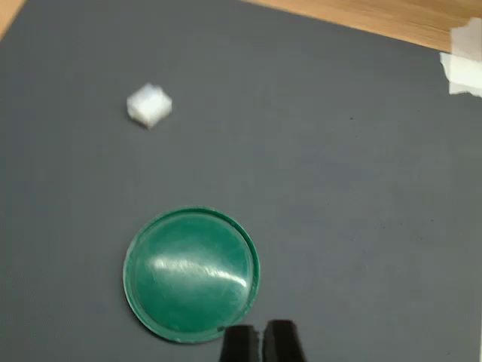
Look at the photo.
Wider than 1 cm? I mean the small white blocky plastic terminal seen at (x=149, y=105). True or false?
true
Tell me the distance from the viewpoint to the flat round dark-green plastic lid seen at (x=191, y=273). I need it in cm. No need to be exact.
About 30 cm from the camera.
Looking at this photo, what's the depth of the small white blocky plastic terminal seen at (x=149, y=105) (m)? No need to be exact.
Roughly 0.35 m from the viewpoint.
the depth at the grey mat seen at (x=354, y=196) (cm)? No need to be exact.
35 cm.
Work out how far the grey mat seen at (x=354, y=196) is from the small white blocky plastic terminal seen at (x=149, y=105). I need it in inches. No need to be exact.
Looks like 7 in.
